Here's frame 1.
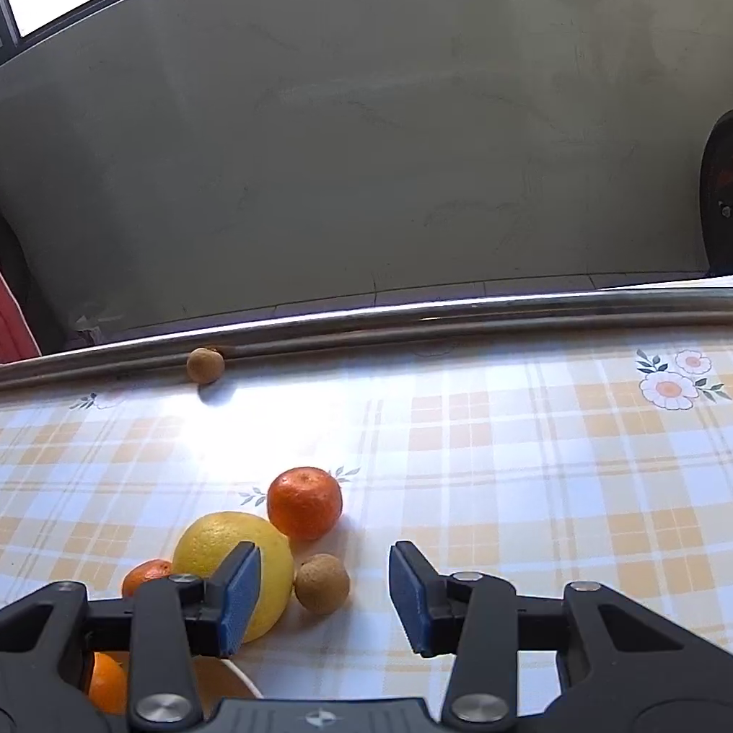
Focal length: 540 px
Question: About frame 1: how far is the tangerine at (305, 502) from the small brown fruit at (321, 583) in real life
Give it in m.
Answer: 0.045 m

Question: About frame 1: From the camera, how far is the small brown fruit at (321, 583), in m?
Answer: 0.226 m

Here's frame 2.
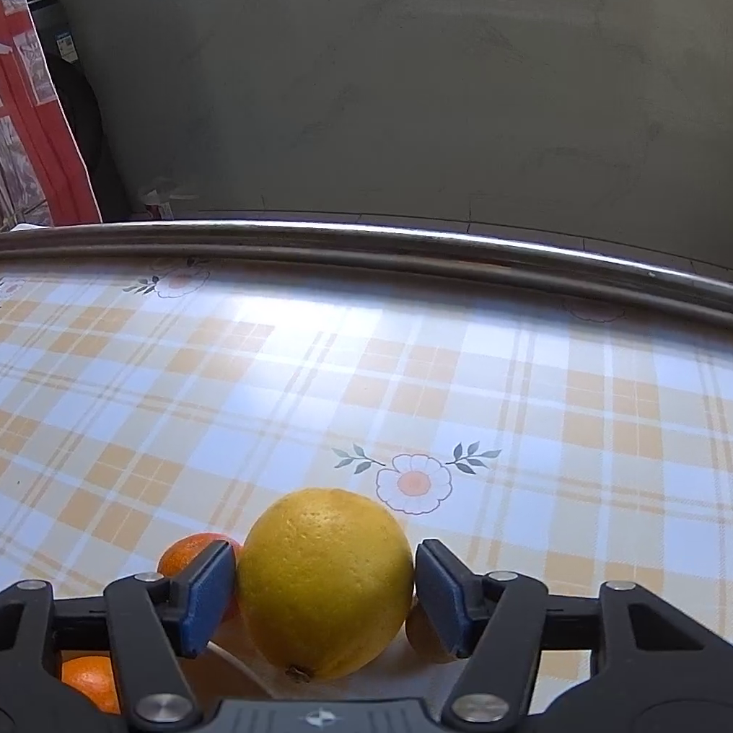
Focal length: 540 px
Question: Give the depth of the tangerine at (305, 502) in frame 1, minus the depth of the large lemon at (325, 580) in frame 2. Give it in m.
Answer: 0.130 m

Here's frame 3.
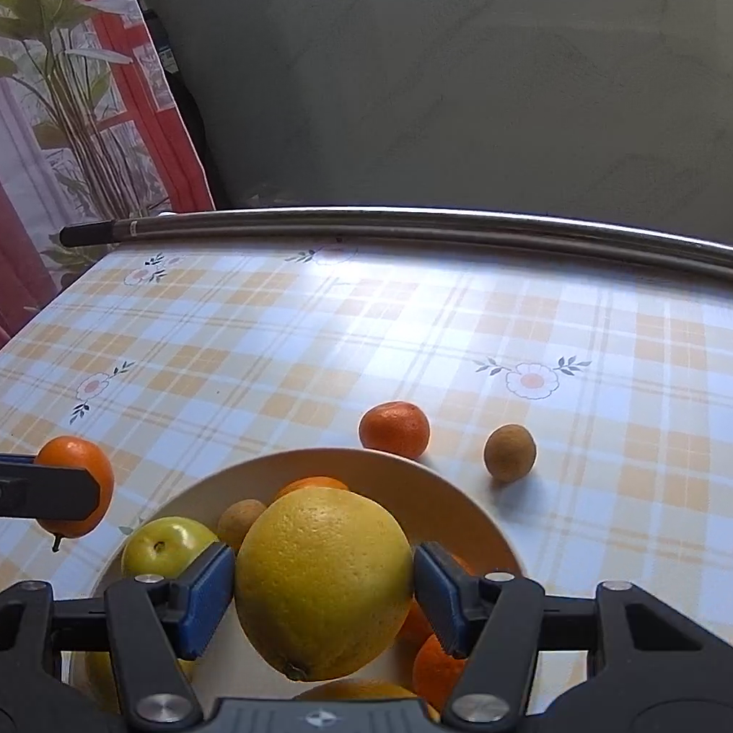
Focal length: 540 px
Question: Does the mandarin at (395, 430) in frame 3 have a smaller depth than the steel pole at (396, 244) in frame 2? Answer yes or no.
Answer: yes

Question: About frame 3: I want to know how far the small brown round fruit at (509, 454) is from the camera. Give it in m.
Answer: 0.238 m

